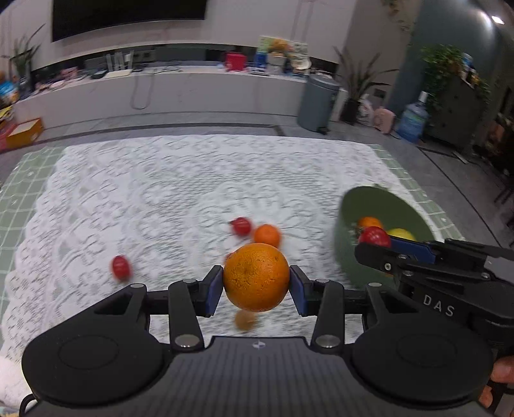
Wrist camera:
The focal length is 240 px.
**Hey, how wide's the red tomato at (x=242, y=225)? A rough figure will do.**
31 mm.

**The red tomato at (x=242, y=225) is how far from the camera? A rough figure will do.**
363 mm.

